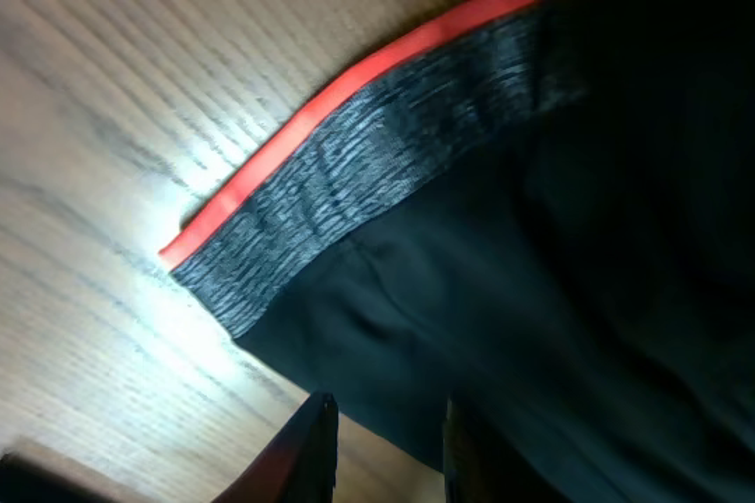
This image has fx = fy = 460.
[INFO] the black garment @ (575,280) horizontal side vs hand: right
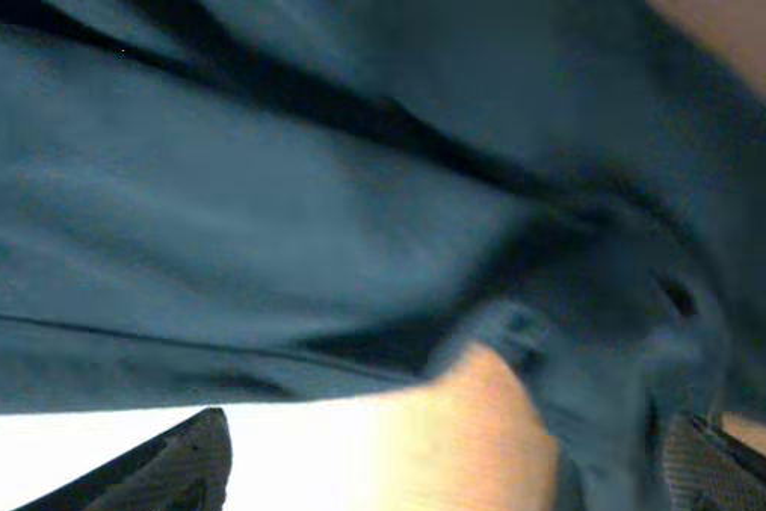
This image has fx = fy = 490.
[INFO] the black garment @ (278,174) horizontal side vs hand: left
